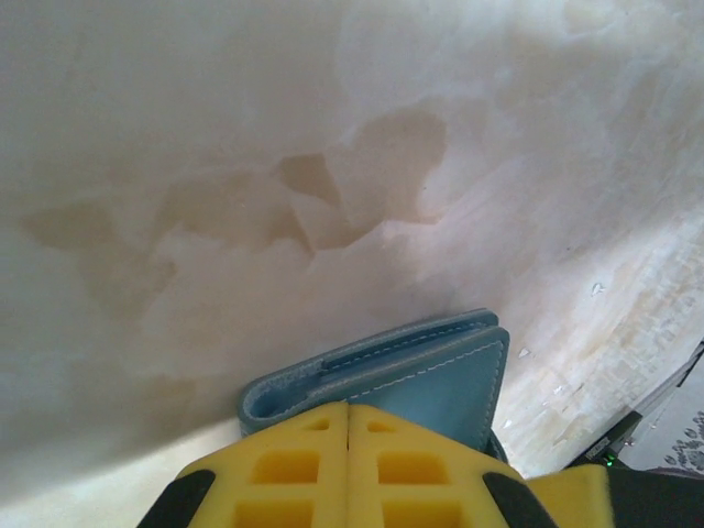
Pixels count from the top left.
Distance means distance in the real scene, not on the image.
The straight-line distance between the spot at column 528, row 36 and the spot at column 237, row 343 is 8.9 cm.
Of the spot at column 397, row 215 and the spot at column 649, row 281, the one in front from the camera's view is the spot at column 397, row 215.
The photo places the spot at column 237, row 343 at a depth of 8.5 cm.
The straight-line distance between the spot at column 132, row 395 and the spot at column 217, row 232 is 3.3 cm.
From where the picture was taken, the spot at column 217, row 232 is about 7.1 cm away.
In camera coordinates, the spot at column 528, row 36 has a depth of 9.3 cm.
Measured from the camera, the spot at column 132, row 395 is 7.6 cm away.
The spot at column 320, row 119 lies at roughly 7.2 cm from the camera.
